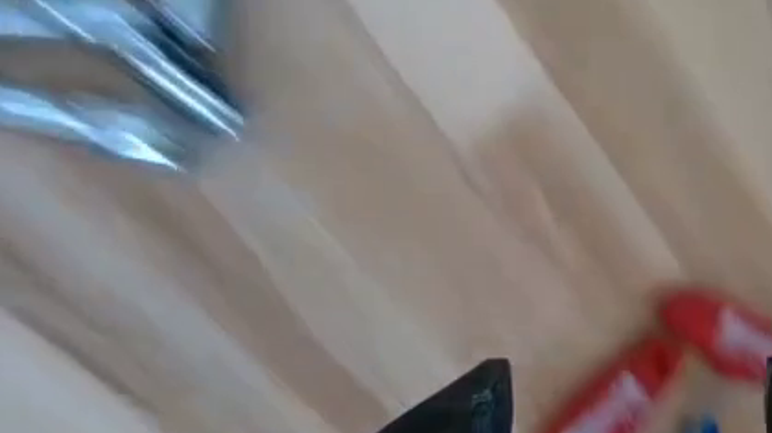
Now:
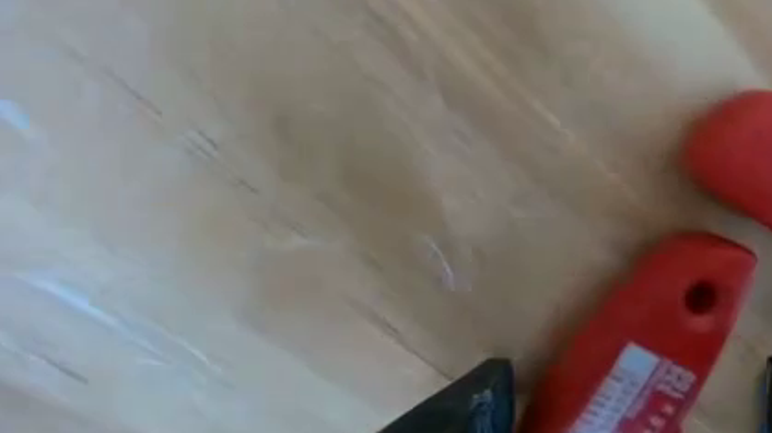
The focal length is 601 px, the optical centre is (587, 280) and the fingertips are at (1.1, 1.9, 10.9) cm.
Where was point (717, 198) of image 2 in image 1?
[671, 332]
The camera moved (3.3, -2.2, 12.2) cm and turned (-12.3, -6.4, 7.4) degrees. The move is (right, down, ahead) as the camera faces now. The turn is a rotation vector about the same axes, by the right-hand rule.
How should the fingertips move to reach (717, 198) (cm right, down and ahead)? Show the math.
Same point in image 1: (671, 332)
Lens distortion: small, but the point shifts too little to triangulate reliably
Depth ≈ 10.5 cm
Right of the camera = (x - centre x) · depth / focal length = (717 - 587) · 10.5 / 601 = 2.3 cm
Down from the camera = (y - centre y) · depth / focal length = (198 - 280) · 10.5 / 601 = -1.4 cm
From the fingertips = (right, down, depth) - fingertips = (2.3, -1.4, 10.5) - (1.1, 1.9, 10.9) = (1.2, -3.3, -0.4) cm
Would closing now pinch that exact spot? no
